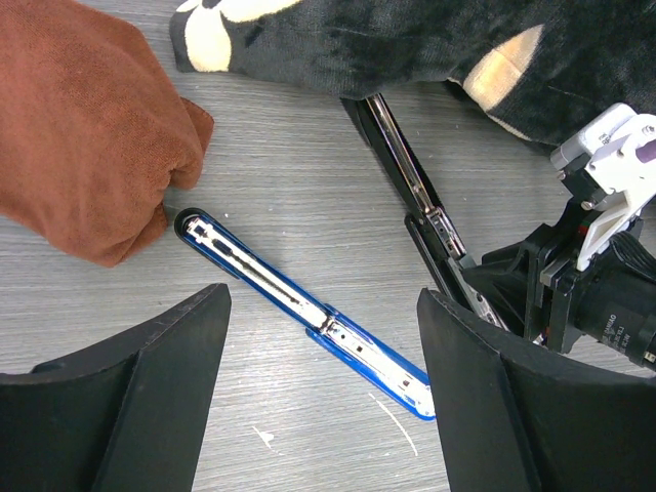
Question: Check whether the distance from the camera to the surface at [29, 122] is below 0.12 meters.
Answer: Nope

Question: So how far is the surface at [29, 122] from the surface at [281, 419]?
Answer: Approximately 0.28 meters

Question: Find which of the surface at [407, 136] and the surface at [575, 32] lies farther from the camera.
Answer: The surface at [407, 136]

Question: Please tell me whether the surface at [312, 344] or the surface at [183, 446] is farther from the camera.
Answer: The surface at [312, 344]

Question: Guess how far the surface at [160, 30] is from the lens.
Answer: Approximately 0.32 meters

